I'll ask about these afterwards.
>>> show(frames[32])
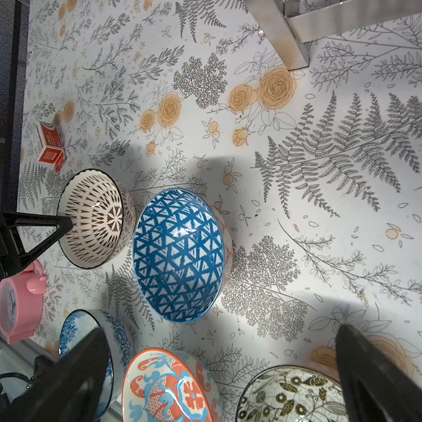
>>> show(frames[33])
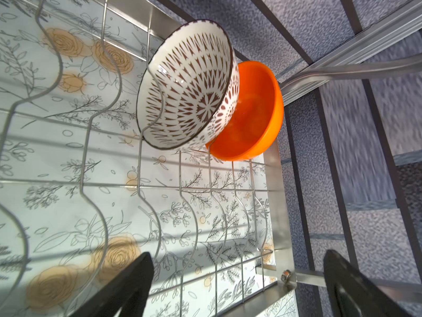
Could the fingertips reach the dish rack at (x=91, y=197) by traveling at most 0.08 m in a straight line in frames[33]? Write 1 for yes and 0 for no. 0
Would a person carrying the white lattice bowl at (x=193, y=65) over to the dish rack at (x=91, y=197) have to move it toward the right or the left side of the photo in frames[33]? left
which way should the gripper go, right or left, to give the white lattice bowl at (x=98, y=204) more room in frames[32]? right
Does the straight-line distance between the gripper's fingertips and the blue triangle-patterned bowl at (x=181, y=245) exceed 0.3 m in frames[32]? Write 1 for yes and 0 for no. 0
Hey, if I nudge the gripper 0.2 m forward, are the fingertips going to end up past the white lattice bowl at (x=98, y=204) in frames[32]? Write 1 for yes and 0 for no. 0
